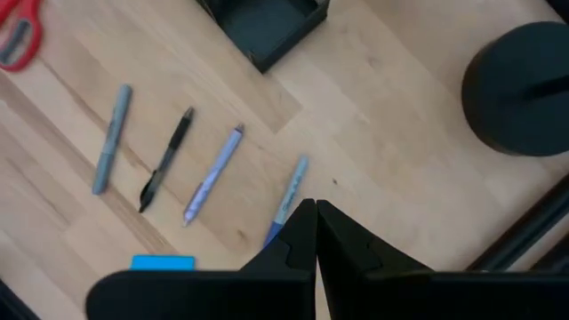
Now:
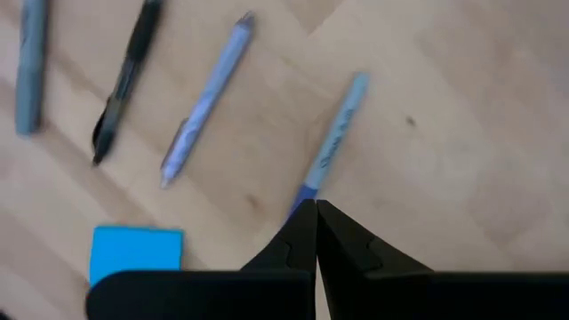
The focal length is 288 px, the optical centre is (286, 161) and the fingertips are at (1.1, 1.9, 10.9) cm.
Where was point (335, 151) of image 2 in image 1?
[291, 200]
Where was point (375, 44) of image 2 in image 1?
[311, 140]
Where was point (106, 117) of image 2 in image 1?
[151, 182]
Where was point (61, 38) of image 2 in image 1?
[129, 136]
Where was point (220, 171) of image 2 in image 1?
[221, 215]
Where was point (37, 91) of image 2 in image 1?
[109, 167]
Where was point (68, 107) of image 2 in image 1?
[126, 177]
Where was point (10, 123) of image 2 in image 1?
[86, 187]
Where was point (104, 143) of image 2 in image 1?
[147, 199]
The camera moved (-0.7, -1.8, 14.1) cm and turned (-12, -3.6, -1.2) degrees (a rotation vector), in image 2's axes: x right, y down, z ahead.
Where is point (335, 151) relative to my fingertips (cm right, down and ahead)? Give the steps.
Match in image 1: (291, 200)
Lens distortion: small
With the camera's turn undone = (291, 200) rotated by (12, 3.6, 1.2) degrees = (309, 140)
Parallax in x = 309 - 335 = -26 px
Pixels from centre = 309 - 286 = 23 px
Depth = (focal length × move right - pixels from centre × move ahead) / parallax = (288 × (-0.7) - 23 × 14.1) / (-26) = (-201.6 - 324.3) / (-26) = -525.9 / (-26) = 20.2 cm
Right of the camera = (x - centre x) × depth / focal length = (335 - 286) × 20.2 / 288 = 3.4 cm
Down from the camera = (y - centre y) × depth / focal length = (151 - 161) × 20.2 / 288 = -0.7 cm
From the fingertips = (right, down, depth) - fingertips = (3.4, -0.7, 20.2) - (1.1, 1.9, 10.9) = (2.3, -2.6, 9.3) cm
Between the fingers? no
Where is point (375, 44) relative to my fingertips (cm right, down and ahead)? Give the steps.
Match in image 1: (311, 140)
Lens distortion: small
With the camera's turn undone = (311, 140) rotated by (12, 3.6, 1.2) degrees = (332, 78)
Parallax in x = 332 - 375 = -43 px
Pixels from centre = 332 - 286 = 46 px
Depth = (focal length × move right - pixels from centre × move ahead) / parallax = (288 × (-0.7) - 46 × 14.1) / (-43) = (-201.6 - 648.6) / (-43) = -850.2 / (-43) = 19.8 cm
Right of the camera = (x - centre x) × depth / focal length = (375 - 286) × 19.8 / 288 = 6.1 cm
Down from the camera = (y - centre y) × depth / focal length = (44 - 161) × 19.8 / 288 = -8.0 cm
From the fingertips = (right, down, depth) - fingertips = (6.1, -8.0, 19.8) - (1.1, 1.9, 10.9) = (5.0, -9.9, 8.9) cm
Between the fingers? no
